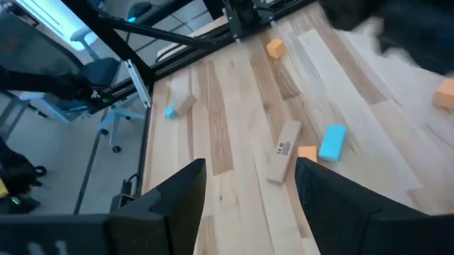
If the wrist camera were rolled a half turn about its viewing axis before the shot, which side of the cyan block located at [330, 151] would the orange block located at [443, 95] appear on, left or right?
left
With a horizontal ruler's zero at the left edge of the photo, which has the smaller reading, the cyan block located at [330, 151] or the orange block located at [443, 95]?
the cyan block
